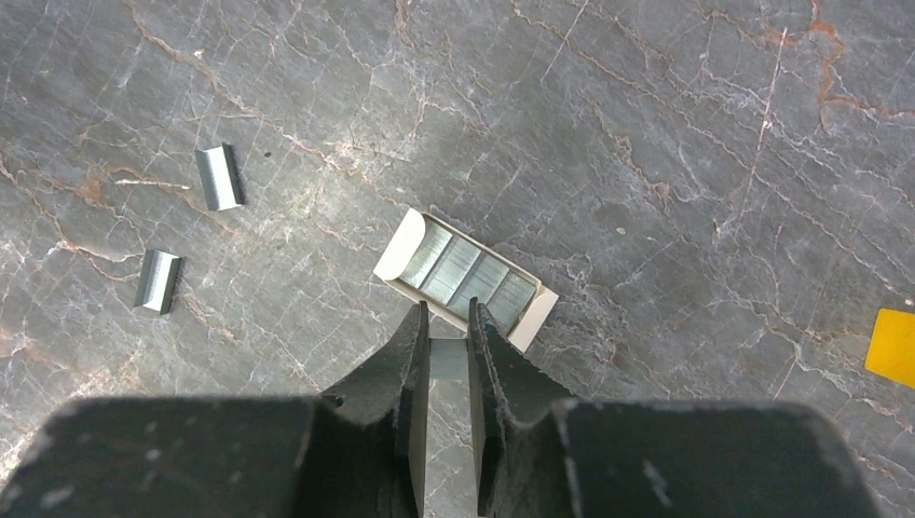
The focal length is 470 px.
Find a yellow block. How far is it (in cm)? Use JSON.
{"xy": [890, 353], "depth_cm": 17.4}
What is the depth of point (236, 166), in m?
0.197
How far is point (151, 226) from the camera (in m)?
0.202
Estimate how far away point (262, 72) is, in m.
0.193
